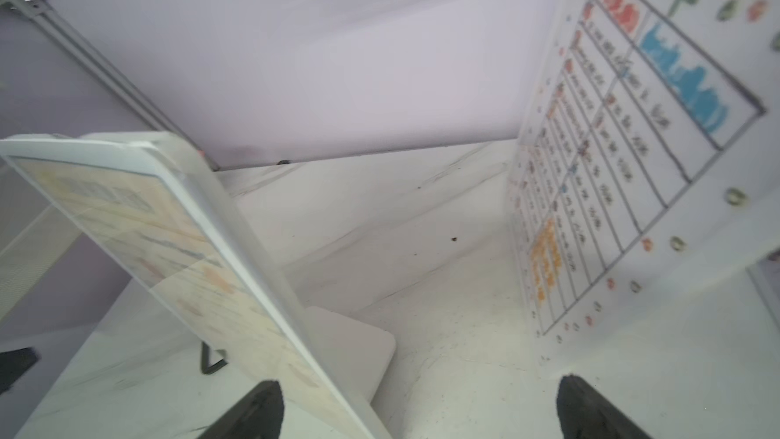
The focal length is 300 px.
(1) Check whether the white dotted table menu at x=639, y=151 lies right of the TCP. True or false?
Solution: true
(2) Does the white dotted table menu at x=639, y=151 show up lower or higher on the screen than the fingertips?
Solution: higher
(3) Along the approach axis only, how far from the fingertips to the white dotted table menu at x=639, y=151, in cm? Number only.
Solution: 9.1
